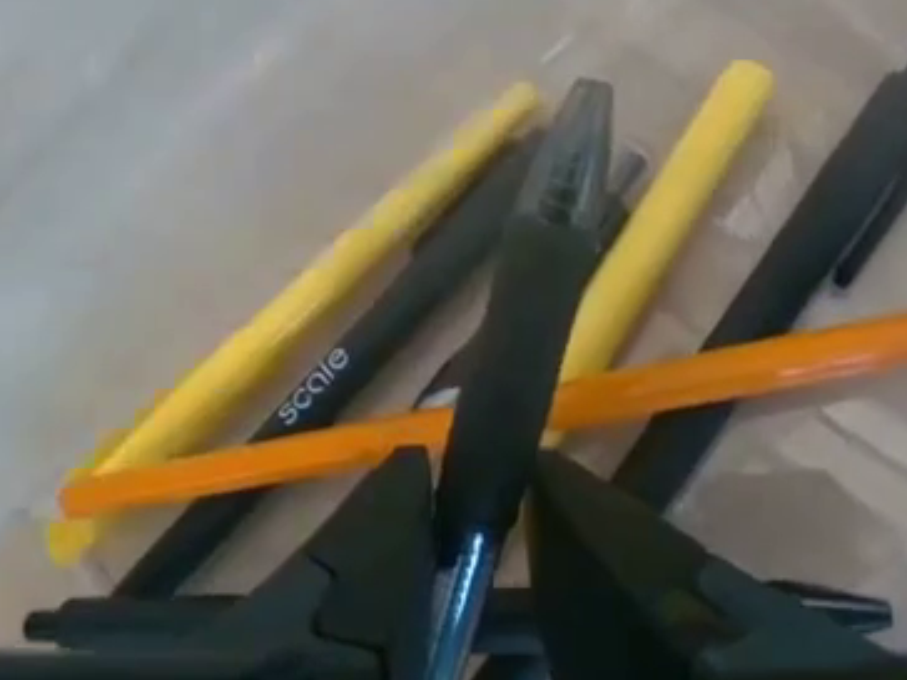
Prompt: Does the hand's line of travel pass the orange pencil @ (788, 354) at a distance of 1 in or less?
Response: No.

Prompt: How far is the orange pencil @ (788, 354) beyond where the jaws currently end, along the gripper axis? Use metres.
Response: Looks like 0.017 m.

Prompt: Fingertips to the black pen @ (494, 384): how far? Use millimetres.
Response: That's about 18 mm.

